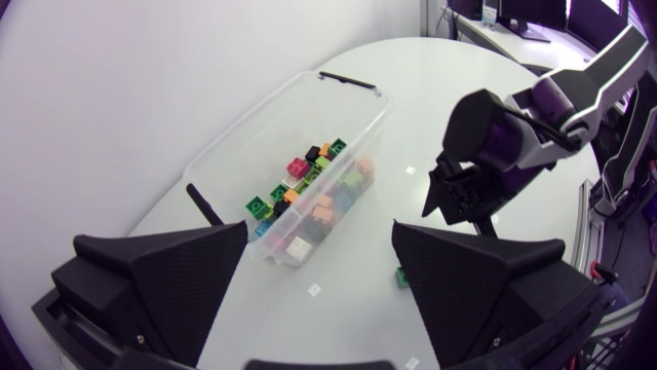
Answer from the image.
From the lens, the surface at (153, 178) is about 506 millimetres away.
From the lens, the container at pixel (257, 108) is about 356 millimetres away.
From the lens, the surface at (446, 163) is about 277 millimetres away.
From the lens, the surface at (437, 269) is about 62 millimetres away.
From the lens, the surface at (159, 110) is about 452 millimetres away.
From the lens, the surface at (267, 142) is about 393 millimetres away.
